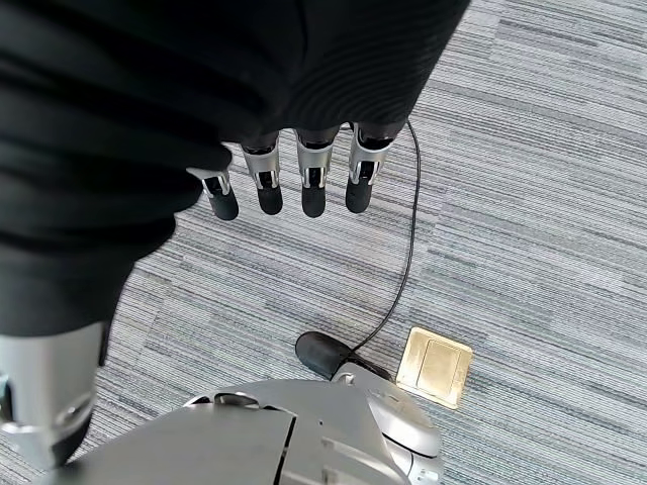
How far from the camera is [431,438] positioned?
33.3 centimetres

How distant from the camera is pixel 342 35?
0.212 feet

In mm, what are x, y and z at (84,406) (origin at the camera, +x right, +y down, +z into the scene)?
(-64, 43, 92)

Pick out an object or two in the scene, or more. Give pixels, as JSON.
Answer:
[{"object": "brass floor plate", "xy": [435, 366]}]

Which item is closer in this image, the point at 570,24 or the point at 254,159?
the point at 254,159

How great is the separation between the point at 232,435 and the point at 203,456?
1.6 centimetres

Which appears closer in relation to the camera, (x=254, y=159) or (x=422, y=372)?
(x=254, y=159)

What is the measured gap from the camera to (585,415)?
0.532m

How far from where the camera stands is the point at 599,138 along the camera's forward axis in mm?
592

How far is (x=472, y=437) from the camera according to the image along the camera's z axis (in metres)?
0.543

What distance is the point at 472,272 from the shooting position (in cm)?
57.8

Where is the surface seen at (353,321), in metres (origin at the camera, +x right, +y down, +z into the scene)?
(0.082, 0.116, 0.582)

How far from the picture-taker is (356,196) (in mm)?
178

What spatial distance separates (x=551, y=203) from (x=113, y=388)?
88.0cm

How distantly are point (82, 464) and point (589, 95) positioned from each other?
2.872ft

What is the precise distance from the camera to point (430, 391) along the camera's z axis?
558 millimetres

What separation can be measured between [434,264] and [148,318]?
1.815 feet

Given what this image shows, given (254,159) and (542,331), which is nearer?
(254,159)
